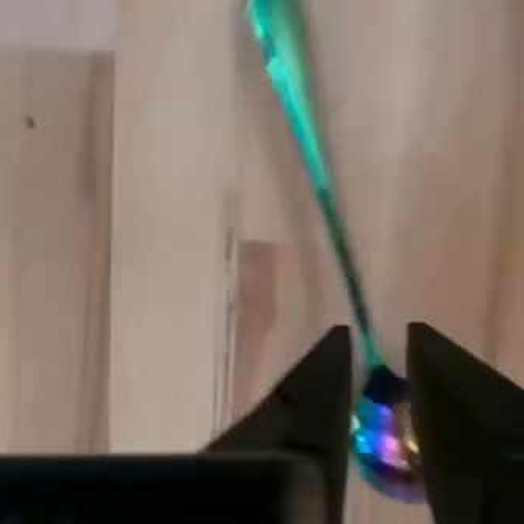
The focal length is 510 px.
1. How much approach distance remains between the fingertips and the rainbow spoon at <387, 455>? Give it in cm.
4.0 centimeters
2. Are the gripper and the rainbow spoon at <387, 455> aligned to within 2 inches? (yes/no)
no
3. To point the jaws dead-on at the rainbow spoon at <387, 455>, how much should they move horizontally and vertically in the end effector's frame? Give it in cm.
right: 0.8 centimeters; down: 6.5 centimeters
